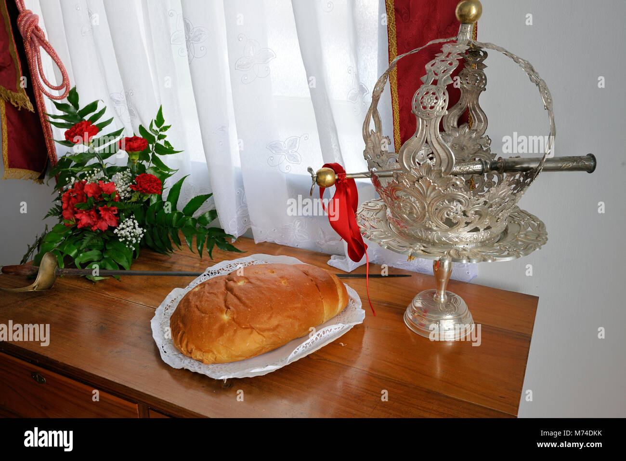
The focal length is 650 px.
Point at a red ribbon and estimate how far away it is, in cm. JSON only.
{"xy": [346, 218], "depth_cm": 97.8}
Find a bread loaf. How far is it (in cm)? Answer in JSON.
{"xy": [254, 310], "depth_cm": 96.0}
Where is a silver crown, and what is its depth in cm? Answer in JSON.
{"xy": [440, 152], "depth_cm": 87.0}
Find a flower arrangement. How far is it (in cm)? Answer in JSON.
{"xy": [118, 196], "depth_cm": 125.0}
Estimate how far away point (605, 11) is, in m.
1.00
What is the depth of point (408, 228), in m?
0.95
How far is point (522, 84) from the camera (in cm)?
107.8
